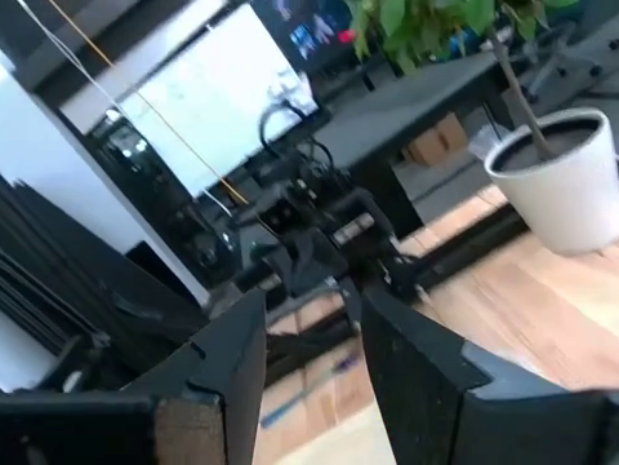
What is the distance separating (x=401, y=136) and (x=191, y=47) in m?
2.710

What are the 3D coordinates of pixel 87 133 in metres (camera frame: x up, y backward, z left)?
(0.804, -3.250, 1.812)

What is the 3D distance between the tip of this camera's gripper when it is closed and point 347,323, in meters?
0.590

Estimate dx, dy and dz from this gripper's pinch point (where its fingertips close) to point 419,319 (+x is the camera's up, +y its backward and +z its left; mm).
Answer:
(1, 22, -21)

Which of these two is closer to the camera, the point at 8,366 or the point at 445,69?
the point at 445,69

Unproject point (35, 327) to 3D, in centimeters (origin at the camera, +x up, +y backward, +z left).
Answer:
(-64.0, -265.8, 184.9)

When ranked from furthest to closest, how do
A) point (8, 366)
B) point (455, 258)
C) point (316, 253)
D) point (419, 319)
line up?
point (8, 366), point (455, 258), point (316, 253), point (419, 319)

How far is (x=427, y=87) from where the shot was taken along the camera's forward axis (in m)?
1.155

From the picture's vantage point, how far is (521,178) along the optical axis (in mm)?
504

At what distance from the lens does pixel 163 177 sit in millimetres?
3447

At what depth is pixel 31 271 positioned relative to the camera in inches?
102.63

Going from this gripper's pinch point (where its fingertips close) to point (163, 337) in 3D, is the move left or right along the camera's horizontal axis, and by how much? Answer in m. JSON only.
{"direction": "left", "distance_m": 0.239}

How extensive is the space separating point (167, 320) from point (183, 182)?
2.983 m

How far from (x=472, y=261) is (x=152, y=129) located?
124.11 inches

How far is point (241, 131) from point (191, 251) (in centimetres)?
117.6

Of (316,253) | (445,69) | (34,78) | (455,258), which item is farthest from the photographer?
(34,78)

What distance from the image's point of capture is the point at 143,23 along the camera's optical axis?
307.4 cm

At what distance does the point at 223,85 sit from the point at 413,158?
1679 mm

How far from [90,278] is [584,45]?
4227 millimetres

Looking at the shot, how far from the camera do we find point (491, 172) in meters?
0.544

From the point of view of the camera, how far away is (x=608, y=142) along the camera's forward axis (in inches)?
19.17

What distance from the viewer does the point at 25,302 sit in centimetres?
259.7

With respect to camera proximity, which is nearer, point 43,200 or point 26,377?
point 26,377

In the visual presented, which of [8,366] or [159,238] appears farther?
[159,238]

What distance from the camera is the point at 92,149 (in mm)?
3289

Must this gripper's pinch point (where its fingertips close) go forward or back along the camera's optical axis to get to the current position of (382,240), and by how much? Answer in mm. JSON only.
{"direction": "forward", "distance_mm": 358}

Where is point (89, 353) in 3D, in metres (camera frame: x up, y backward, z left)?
(-0.265, -0.877, 0.483)
